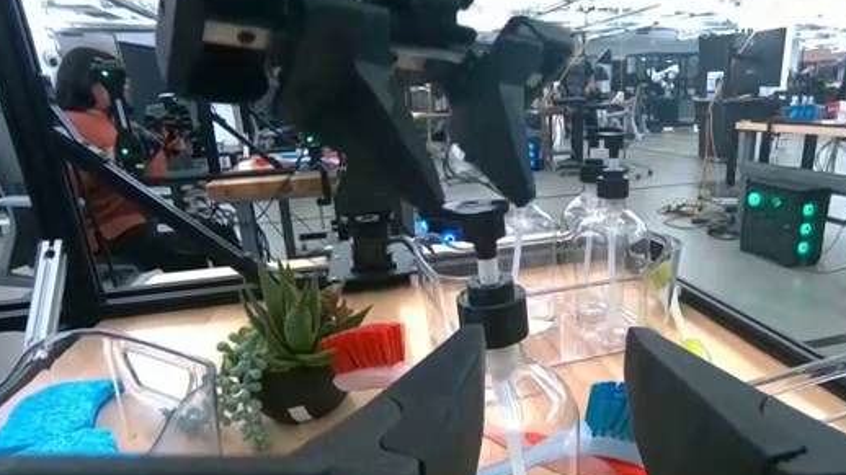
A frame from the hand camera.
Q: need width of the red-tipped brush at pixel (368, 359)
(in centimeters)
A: 6cm.
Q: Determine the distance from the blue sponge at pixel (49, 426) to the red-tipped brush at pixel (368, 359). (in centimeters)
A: 27cm.
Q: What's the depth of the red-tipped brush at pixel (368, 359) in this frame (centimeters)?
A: 39cm.
